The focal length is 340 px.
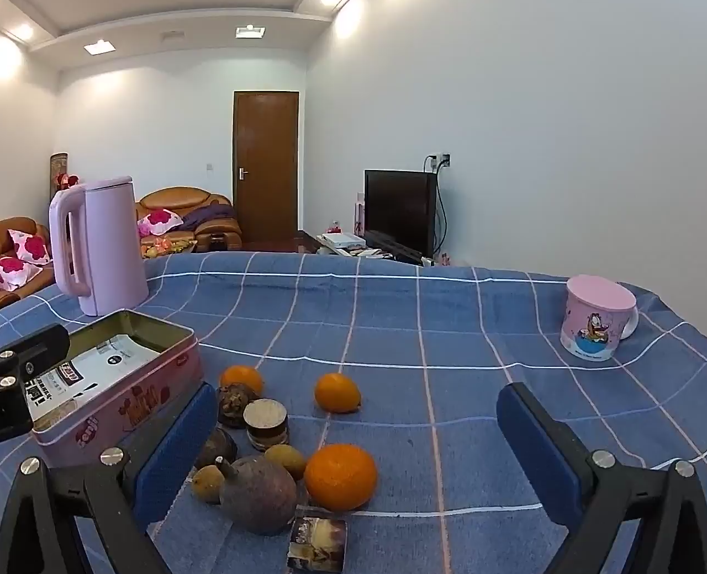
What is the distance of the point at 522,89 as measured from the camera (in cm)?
111.7

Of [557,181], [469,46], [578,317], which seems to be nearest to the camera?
[578,317]

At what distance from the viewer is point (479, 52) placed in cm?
127.6

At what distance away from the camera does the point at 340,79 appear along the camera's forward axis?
9.451 feet

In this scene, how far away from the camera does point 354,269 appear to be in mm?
511

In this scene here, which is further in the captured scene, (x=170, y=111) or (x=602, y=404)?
(x=170, y=111)

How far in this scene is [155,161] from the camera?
3.55 metres

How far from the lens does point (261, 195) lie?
14.068 ft

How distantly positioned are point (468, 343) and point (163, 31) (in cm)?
438.2

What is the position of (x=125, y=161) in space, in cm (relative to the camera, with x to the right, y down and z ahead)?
(-289.0, -158.5, 336.7)

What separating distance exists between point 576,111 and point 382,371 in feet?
3.95

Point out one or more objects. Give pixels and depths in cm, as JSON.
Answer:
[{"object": "small wrapped packet", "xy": [317, 544], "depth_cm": 13.7}, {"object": "pink lidded mug", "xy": [598, 318], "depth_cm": 33.0}]

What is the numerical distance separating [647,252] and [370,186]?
172.9 centimetres

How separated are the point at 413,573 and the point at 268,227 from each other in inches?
180.48

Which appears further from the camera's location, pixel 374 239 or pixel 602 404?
pixel 374 239

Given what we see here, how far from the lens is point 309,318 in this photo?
1.516 ft

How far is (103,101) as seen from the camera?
297.7 cm

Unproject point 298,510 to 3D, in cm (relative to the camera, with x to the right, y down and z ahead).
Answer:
(-3.6, 14.5, 18.4)
